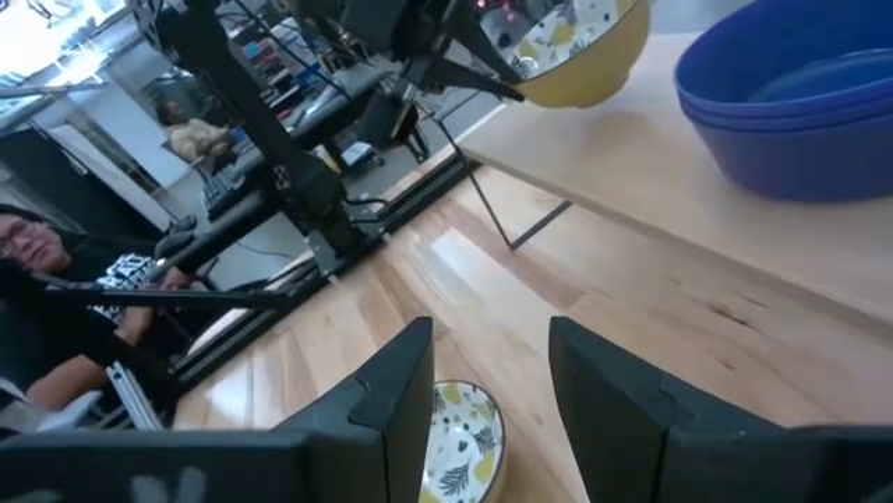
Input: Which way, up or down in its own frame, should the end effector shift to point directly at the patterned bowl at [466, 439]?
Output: It's down in the gripper's frame.
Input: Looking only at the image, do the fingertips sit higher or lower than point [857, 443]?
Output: The fingertips are higher in the image.
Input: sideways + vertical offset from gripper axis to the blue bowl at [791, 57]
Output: The gripper should go 169 millimetres right and 69 millimetres up.
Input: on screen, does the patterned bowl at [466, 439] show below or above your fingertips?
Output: In the photo, the patterned bowl at [466, 439] is below the fingertips.
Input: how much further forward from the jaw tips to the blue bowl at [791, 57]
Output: 161 millimetres from the fingertips.
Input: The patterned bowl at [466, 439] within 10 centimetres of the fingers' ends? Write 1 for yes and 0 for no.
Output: 0
